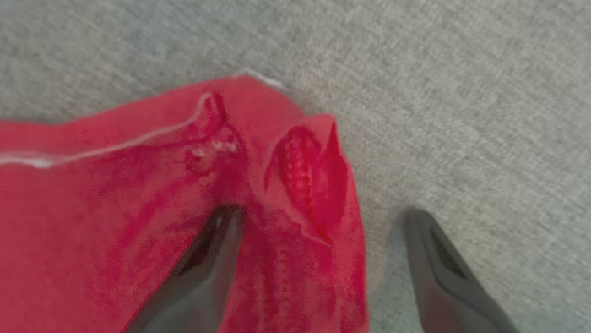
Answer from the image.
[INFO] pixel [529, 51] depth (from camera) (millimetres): 95
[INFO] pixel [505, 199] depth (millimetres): 100
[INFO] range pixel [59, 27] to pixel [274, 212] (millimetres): 59
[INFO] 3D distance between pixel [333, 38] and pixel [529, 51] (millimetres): 46
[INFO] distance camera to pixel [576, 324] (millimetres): 107
